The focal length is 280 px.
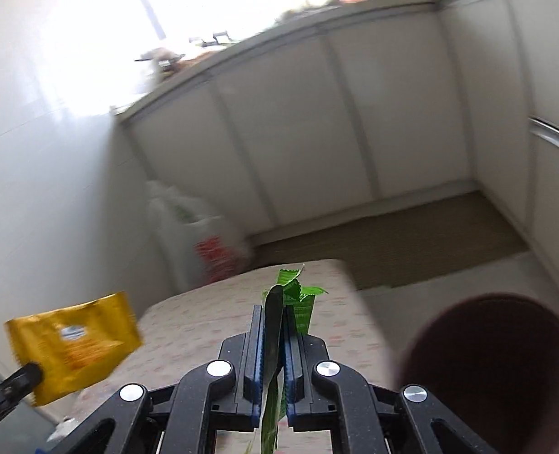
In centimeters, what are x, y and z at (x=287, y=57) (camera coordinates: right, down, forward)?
(2.8, -54.0, 77.6)

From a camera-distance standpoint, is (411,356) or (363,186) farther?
(363,186)

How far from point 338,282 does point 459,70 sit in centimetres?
81.8

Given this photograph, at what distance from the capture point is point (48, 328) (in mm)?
160

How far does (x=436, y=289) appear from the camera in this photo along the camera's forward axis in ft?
2.172

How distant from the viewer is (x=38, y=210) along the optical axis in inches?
22.16

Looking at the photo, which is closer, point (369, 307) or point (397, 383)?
point (397, 383)

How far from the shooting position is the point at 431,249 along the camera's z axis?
31.28 inches

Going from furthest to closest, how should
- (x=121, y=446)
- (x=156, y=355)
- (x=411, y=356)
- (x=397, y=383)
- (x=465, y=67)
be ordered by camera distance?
(x=465, y=67)
(x=156, y=355)
(x=411, y=356)
(x=397, y=383)
(x=121, y=446)

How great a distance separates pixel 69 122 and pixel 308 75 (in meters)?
0.806

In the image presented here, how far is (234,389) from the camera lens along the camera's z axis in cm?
6.6

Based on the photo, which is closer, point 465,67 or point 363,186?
point 465,67

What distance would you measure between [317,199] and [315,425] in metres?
0.990

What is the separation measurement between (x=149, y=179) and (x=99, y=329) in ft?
3.173

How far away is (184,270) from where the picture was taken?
982mm

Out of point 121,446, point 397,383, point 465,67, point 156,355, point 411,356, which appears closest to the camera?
point 121,446

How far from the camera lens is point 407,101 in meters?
0.786

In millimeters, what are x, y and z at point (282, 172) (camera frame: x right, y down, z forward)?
(12, -194, 992)

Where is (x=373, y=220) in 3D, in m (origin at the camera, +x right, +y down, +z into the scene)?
(0.363, -0.027, 1.042)

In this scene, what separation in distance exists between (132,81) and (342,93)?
929 millimetres

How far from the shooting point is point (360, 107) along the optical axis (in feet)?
2.715

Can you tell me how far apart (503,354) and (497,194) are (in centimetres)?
63.3

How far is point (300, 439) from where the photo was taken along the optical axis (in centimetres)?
26.1
